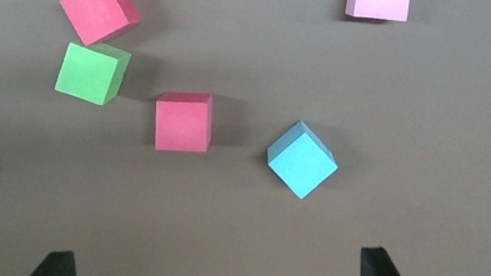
From the fingertips, the distance to the light blue block at (300, 157) comes to 40.6cm.
In the gripper frame, the green block at (91, 71)'s up/down displacement from the approach line is 2.3cm up.
To line the gripper up with the red-pink block at (100, 9), it should move 15.6cm to the left and 9.4cm up.
The green block at (91, 71) is positioned to the gripper's left.
Measured along the approach axis, the fingertips are short of the green block at (91, 71) by 39.9cm.
The along-axis distance from the fingertips to the red-pink block at (100, 9) works out to 39.6cm.
